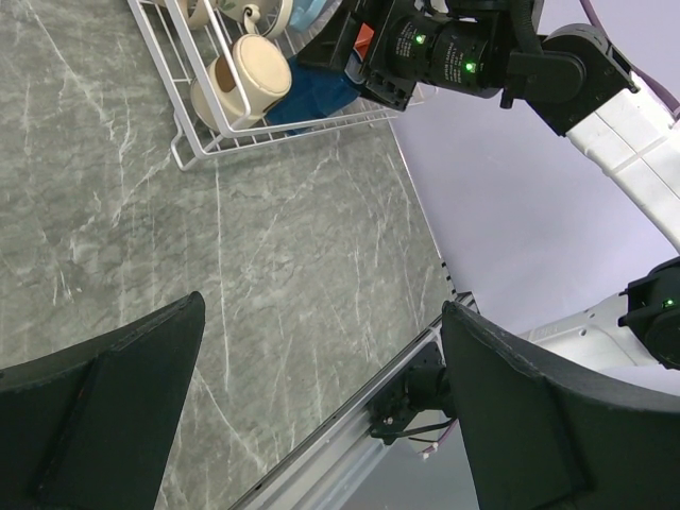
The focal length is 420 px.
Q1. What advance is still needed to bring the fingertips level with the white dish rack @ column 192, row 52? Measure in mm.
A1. Roughly 315 mm

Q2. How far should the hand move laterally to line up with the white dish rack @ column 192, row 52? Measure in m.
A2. Left 0.136 m

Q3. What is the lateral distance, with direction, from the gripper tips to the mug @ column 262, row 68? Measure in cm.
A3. Left 7.1 cm

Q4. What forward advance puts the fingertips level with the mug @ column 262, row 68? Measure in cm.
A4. Roughly 31.0 cm

